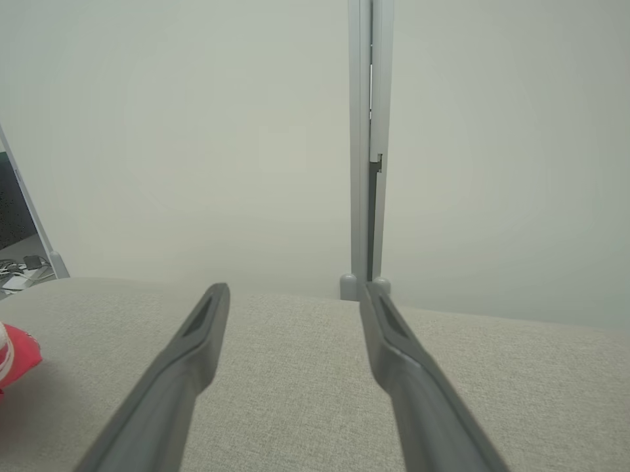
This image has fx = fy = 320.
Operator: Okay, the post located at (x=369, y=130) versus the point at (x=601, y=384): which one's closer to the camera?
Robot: The point at (x=601, y=384)
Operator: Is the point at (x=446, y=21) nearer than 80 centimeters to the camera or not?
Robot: Yes
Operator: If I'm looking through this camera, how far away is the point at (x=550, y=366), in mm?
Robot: Approximately 303 millimeters
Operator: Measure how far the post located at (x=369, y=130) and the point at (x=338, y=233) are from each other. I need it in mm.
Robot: Approximately 214 millimeters
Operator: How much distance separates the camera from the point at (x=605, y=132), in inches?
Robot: Approximately 20.8 inches
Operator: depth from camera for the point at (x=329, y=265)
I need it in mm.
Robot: Approximately 755 millimeters
